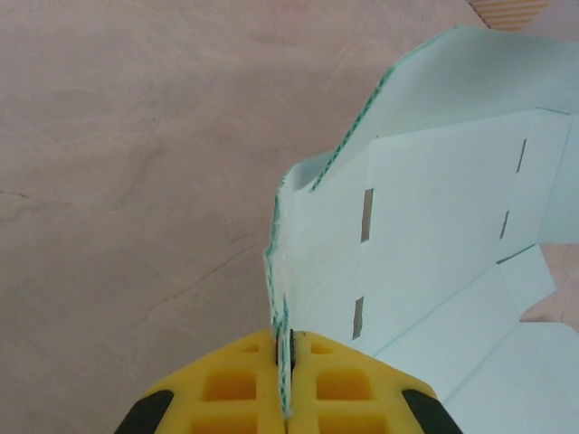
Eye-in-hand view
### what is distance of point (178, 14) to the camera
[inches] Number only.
8.6

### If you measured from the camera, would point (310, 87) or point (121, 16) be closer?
point (121, 16)

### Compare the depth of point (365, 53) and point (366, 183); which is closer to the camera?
point (366, 183)

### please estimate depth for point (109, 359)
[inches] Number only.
4.8

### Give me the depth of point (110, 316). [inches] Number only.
5.1

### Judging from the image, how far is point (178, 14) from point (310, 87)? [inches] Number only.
3.7

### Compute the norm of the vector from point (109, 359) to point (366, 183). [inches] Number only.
4.2

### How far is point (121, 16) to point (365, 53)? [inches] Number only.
7.6

